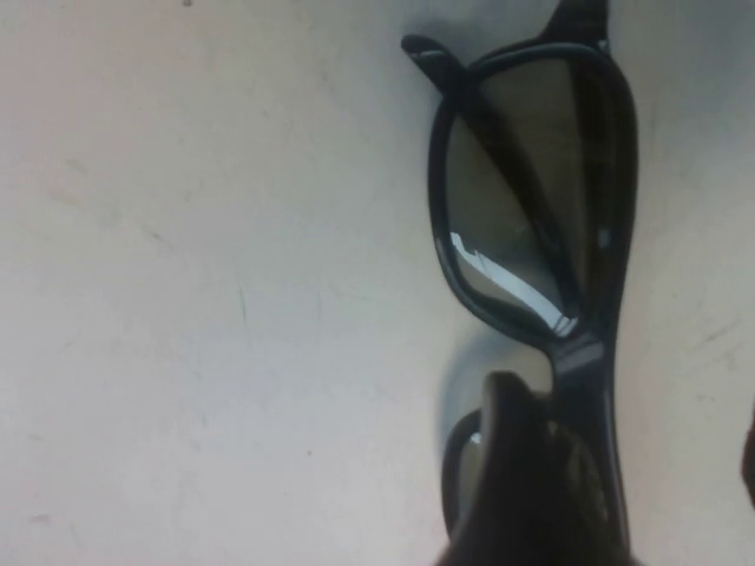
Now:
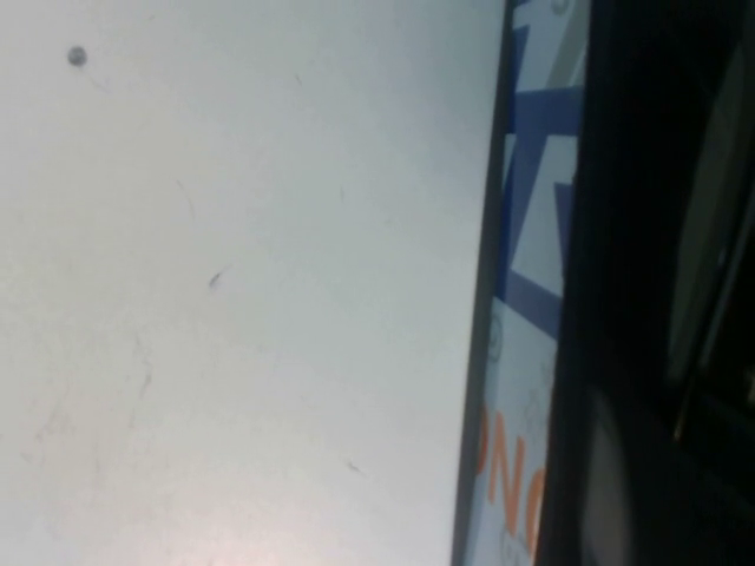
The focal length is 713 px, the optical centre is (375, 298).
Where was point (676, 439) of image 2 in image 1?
on the gripper
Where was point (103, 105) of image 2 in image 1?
out of view
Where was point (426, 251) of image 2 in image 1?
out of view
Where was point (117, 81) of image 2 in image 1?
out of view
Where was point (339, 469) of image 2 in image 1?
out of view
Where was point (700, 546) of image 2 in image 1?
on the gripper
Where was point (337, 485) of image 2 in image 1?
out of view
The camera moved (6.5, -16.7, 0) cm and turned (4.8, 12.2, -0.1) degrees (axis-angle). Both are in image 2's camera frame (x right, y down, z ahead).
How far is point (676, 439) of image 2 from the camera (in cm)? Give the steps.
In image 1: it moves with the camera, so can't triangulate
Estimated depth ~ 9.8 cm
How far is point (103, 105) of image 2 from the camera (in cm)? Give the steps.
In image 1: out of view, so can't triangulate
Estimated depth ~ 13.5 cm
